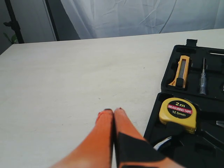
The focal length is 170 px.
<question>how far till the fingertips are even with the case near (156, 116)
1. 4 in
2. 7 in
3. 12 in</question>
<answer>2</answer>
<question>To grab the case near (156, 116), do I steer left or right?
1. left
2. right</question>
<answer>2</answer>
